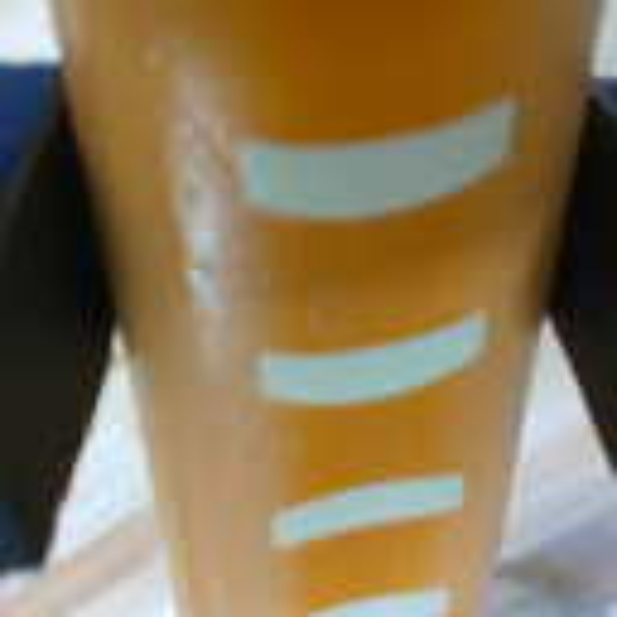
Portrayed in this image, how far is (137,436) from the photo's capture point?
0.310 m

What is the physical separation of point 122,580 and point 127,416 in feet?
0.339

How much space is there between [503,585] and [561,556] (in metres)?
0.044

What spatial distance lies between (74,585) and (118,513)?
0.055 meters

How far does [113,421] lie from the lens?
304 millimetres

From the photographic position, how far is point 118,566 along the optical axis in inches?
14.02

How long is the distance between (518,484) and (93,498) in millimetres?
257

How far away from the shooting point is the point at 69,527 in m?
0.335

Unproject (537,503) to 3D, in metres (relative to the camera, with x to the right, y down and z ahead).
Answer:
(0.151, 0.098, 0.397)

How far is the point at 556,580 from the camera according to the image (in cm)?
44.4

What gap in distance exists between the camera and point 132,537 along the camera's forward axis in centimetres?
34.6

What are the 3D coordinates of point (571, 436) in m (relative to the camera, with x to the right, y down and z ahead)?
(0.161, 0.060, 0.370)

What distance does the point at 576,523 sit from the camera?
415mm

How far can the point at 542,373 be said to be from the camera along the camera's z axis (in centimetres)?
33.9

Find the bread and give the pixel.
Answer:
(325, 315)
